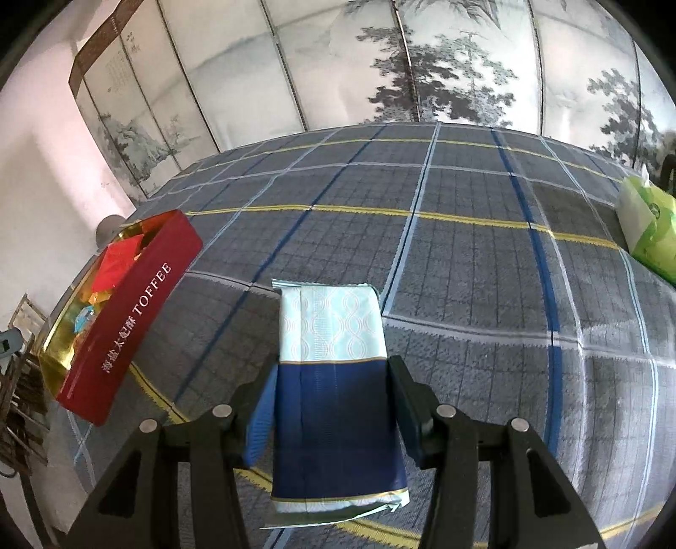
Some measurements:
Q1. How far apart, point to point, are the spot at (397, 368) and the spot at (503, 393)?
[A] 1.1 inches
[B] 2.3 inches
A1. B

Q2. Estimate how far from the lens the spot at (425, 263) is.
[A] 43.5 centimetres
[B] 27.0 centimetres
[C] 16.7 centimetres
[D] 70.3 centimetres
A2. C

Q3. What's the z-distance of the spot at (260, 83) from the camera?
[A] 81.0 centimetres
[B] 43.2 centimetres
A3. A

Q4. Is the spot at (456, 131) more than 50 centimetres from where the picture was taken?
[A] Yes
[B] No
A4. B

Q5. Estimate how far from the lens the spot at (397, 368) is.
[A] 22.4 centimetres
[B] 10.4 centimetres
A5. B

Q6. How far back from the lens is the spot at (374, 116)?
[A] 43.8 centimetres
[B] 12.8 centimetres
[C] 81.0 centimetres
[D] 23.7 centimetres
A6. C

